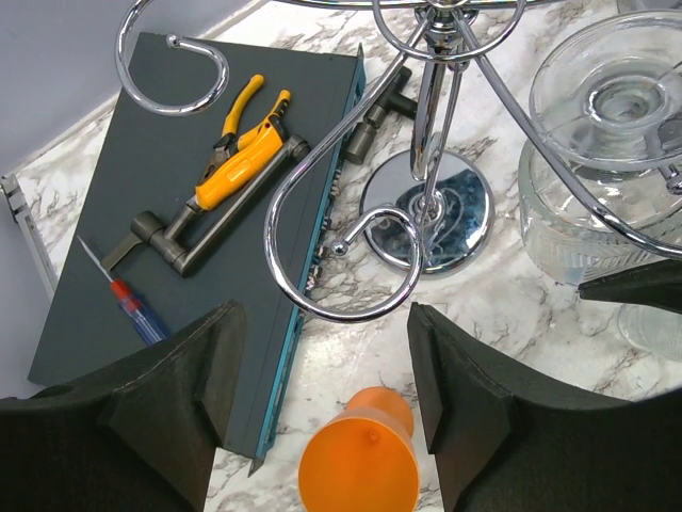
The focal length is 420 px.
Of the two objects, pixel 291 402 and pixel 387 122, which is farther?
pixel 387 122

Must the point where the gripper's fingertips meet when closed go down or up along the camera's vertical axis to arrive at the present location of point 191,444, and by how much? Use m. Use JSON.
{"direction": "down", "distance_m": 0.024}

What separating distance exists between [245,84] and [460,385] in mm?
461

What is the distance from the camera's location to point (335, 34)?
20.65 inches

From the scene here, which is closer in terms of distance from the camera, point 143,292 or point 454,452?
point 454,452

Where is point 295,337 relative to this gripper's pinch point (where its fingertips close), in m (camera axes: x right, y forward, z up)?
(-0.047, 0.309, -0.065)

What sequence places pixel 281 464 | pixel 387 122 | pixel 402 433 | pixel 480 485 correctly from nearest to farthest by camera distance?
pixel 480 485
pixel 402 433
pixel 281 464
pixel 387 122

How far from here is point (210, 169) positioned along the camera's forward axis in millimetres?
466

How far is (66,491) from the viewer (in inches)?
2.33

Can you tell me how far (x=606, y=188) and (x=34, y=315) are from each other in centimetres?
63.2

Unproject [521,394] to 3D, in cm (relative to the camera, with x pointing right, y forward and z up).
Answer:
(3.0, 7.0, -2.2)

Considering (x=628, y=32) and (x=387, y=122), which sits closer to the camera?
(x=628, y=32)

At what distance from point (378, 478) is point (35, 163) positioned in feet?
1.967

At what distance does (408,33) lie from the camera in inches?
19.98

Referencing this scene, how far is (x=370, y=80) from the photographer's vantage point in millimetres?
505

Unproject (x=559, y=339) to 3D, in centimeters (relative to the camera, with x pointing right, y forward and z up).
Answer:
(22.1, 42.6, -8.1)

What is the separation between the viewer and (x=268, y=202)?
45.6cm

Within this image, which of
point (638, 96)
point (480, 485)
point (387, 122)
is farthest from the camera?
point (387, 122)

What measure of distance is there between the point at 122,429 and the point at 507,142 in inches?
18.99

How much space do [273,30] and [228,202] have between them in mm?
252

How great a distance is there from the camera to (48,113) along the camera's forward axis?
21.71 inches

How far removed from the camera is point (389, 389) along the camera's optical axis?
44.6 centimetres

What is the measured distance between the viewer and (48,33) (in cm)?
46.8

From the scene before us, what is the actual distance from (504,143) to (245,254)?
1.026 ft

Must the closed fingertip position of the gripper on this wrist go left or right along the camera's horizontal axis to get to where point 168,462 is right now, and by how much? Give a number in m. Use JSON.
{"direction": "left", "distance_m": 0.030}

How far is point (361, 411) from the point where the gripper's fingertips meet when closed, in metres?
0.188

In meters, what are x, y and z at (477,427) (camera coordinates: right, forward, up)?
(0.024, 0.076, -0.030)
